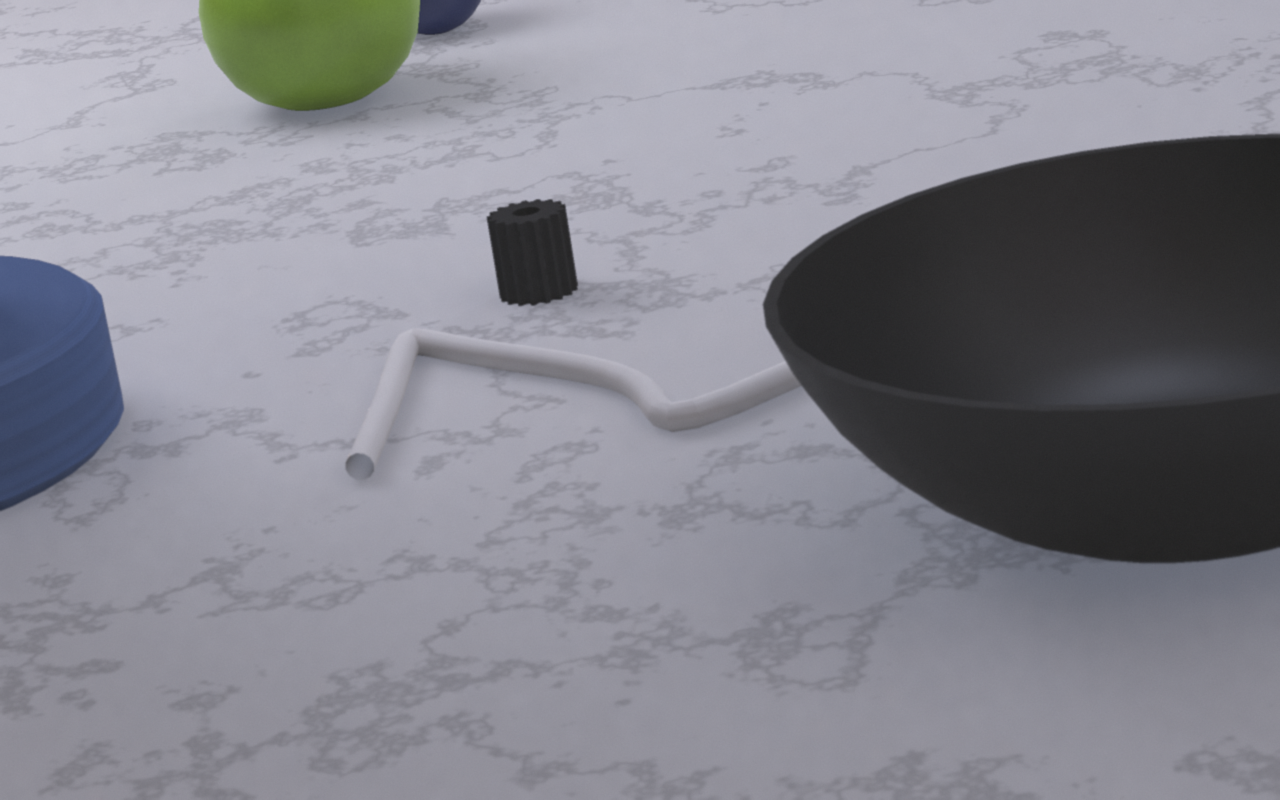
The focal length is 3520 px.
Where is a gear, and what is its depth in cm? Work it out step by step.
Location: (532, 252)
Edge pixels: (524, 200), (541, 302)
Span in the image = √((541 − 524)² + (302 − 200)²) = 103 px
Actual span ≈ 2.8 cm
Distance = focal length × actual span ÷ span in the image = 3520 × 2.8 ÷ 103 = 95.7 cm
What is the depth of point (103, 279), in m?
1.01
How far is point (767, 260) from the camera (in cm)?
94.0
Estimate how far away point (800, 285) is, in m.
0.76
